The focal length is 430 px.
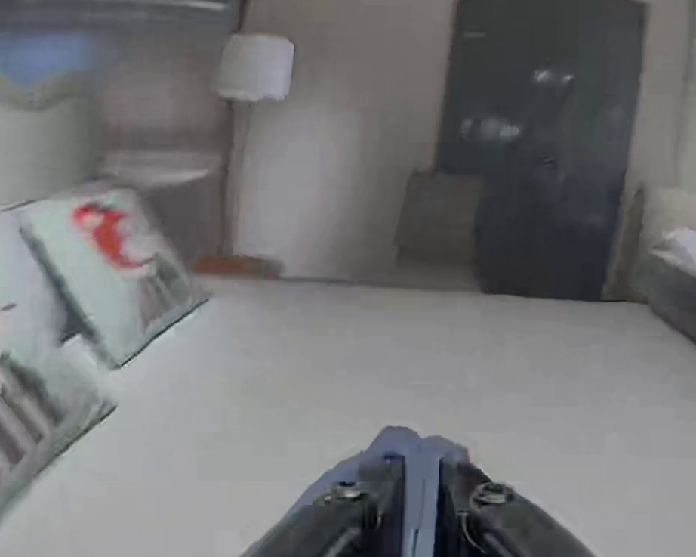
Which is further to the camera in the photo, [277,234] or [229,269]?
[277,234]

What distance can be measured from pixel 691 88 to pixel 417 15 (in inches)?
83.66

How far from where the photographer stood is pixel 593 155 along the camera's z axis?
2.588 m

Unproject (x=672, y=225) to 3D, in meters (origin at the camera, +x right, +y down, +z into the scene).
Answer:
(2.272, -0.397, 2.421)

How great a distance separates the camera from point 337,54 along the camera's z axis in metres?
2.543

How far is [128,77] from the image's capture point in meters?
1.558

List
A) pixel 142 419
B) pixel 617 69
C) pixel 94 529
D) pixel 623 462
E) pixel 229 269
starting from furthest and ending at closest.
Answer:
pixel 617 69 → pixel 229 269 → pixel 142 419 → pixel 623 462 → pixel 94 529

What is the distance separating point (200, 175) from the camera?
2.375m

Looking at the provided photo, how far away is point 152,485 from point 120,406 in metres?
0.216

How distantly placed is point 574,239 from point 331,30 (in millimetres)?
2230

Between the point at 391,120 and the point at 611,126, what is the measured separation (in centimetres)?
157.0

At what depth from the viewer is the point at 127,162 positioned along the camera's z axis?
5.460 ft

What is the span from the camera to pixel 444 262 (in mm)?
1961

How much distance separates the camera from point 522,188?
106.80 inches

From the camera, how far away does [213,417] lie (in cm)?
69.2

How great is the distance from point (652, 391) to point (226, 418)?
0.877 metres

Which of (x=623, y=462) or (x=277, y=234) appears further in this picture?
(x=277, y=234)

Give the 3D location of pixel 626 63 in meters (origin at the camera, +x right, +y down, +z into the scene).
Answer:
(1.901, -1.570, 2.350)

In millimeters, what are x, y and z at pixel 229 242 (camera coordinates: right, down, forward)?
(-806, -243, 2868)

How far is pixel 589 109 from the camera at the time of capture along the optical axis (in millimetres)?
2496

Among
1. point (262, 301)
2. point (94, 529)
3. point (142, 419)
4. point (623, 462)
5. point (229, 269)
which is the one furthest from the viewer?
point (229, 269)

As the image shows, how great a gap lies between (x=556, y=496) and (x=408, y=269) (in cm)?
145.3

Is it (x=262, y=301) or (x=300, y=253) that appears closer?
(x=262, y=301)
